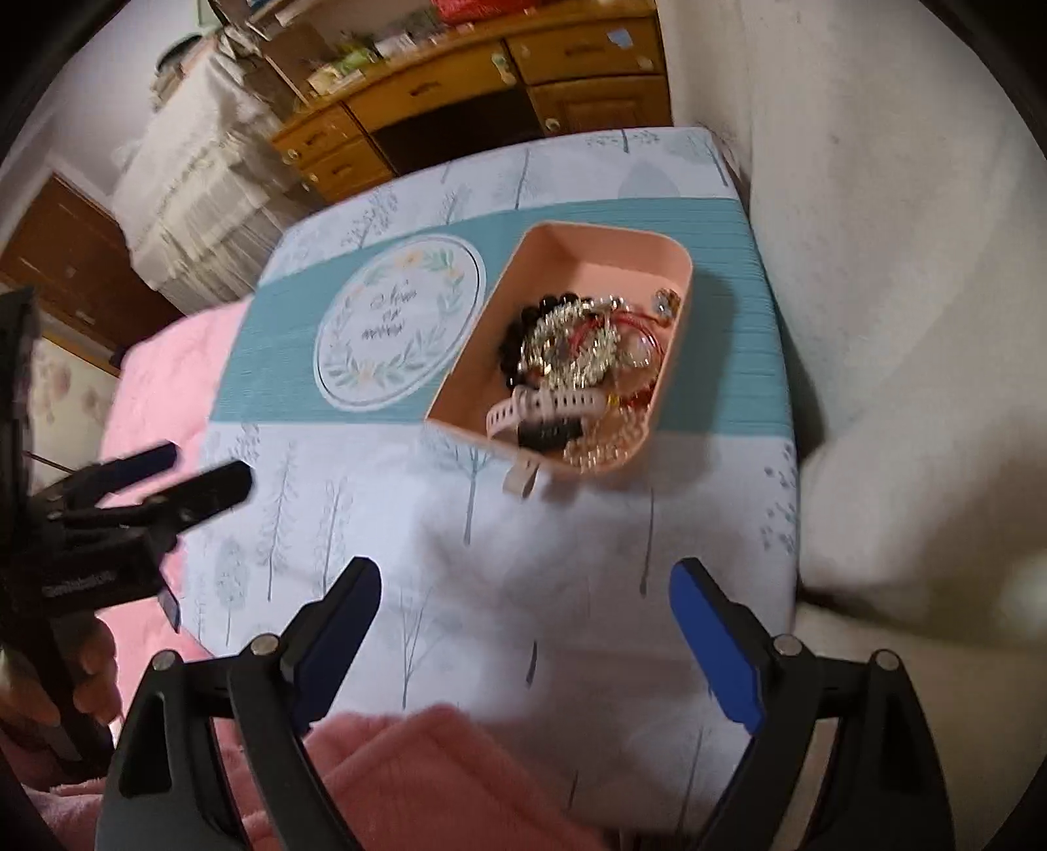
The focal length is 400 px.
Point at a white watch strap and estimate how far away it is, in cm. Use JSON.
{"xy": [529, 406], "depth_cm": 21.6}
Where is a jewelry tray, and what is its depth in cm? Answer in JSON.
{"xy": [557, 255], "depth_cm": 29.2}
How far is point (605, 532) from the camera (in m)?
0.237
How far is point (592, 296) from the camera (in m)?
0.287
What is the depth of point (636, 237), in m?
0.244
